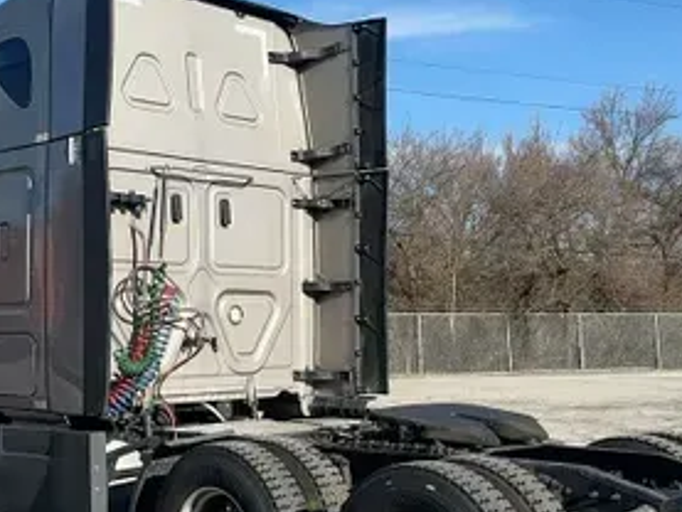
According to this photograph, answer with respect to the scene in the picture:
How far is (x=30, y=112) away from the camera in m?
7.12

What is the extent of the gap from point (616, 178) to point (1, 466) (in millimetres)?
40465

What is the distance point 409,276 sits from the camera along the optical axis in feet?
130

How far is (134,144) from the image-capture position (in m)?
7.31

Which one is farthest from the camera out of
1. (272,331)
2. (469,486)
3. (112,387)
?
(272,331)

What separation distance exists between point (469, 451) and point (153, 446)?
1732 millimetres

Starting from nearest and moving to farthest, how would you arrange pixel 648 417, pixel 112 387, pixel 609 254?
pixel 112 387 → pixel 648 417 → pixel 609 254

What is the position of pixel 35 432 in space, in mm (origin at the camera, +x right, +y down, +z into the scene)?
(-1724, 994, 6997)

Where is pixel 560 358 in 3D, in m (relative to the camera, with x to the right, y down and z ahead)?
(6.43, 3.02, 37.21)

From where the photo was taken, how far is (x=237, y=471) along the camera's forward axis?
237 inches

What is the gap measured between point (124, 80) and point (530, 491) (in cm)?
355

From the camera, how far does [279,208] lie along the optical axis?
26.6 ft

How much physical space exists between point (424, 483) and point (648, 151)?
1739 inches

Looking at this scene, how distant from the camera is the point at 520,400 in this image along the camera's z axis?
25.6m

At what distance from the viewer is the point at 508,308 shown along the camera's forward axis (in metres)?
40.6

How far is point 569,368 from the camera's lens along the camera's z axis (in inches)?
1469

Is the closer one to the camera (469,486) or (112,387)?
(469,486)

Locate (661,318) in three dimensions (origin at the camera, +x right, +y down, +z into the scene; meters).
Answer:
(9.73, 1.92, 38.67)

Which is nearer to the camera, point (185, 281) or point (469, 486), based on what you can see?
point (469, 486)

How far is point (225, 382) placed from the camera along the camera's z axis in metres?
7.75

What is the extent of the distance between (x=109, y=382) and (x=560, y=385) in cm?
2490

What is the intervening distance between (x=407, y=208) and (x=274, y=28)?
32154 millimetres

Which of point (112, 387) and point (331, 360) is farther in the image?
point (331, 360)
